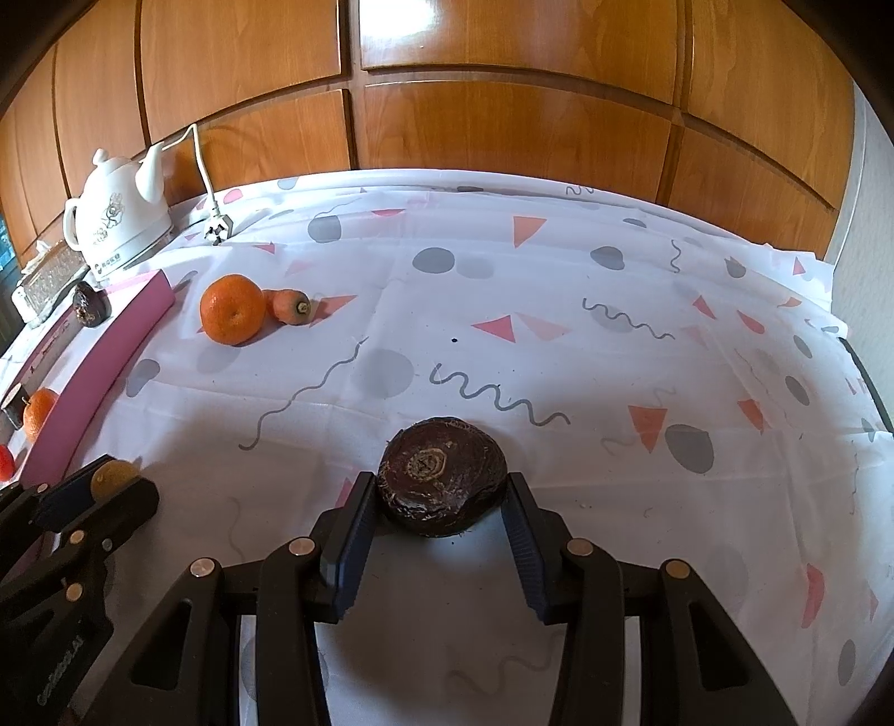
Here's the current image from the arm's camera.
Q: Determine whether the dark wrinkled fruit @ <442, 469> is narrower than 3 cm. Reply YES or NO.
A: NO
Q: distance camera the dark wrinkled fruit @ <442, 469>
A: 11 cm
